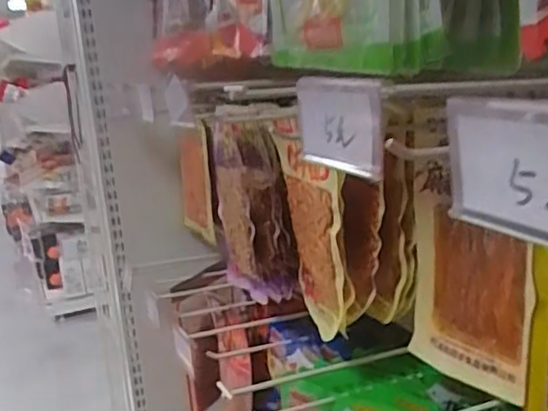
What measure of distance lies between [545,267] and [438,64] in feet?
0.550

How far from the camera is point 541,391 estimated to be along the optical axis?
493 mm

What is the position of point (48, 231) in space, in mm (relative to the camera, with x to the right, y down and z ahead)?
(-911, 105, 2693)

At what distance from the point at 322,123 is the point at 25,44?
1871 mm

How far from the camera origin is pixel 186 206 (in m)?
1.338

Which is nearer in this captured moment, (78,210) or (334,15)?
(334,15)

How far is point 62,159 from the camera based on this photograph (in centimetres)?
282.7

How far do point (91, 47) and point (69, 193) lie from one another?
152.1 cm

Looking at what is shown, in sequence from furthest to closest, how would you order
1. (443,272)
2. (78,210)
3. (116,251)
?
(78,210)
(116,251)
(443,272)

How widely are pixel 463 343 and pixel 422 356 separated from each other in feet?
0.235

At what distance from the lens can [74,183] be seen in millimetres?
2561

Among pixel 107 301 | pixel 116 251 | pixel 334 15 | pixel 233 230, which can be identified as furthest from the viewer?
pixel 107 301

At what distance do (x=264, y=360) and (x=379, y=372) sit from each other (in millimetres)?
283

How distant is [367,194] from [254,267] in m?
0.246

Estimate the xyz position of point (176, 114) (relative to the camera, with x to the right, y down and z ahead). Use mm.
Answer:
(-102, -95, 688)

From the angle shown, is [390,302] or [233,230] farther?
[233,230]

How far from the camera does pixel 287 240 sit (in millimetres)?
835

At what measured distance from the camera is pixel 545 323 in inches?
19.09

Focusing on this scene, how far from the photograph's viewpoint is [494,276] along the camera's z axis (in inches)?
22.92

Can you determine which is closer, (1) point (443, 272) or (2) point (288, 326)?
(1) point (443, 272)

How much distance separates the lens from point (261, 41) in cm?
63.2

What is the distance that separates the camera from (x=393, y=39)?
0.439 meters

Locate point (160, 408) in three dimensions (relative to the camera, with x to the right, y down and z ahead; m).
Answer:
(-0.228, 0.409, 1.330)
